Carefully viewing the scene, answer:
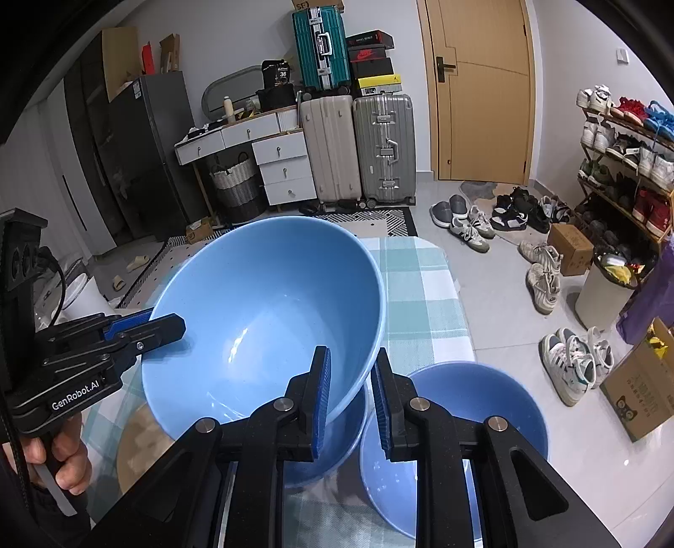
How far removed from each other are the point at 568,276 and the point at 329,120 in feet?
5.900

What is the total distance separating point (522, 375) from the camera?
31.30 inches

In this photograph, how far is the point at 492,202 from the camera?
5.841 feet

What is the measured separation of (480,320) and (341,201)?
133.3 cm

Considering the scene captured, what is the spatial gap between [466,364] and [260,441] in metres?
0.246

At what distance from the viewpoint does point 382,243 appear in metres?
0.606

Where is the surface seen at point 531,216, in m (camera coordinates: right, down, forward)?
(1.287, -0.525, 1.439)

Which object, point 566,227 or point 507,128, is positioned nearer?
point 566,227

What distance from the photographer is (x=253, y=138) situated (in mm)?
1536

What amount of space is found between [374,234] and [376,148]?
0.614 meters

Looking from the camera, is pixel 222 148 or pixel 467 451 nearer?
pixel 467 451

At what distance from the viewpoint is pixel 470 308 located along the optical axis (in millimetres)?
1081

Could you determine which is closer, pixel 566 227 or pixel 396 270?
pixel 396 270

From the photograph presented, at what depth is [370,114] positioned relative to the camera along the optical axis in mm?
1392

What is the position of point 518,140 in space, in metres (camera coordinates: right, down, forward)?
(1.629, -1.440, 1.770)

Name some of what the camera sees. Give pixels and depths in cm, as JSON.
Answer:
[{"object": "black bag", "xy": [278, 76], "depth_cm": 125.6}]

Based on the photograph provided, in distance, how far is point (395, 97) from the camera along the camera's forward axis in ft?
4.322

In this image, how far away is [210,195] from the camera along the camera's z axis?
6.542ft
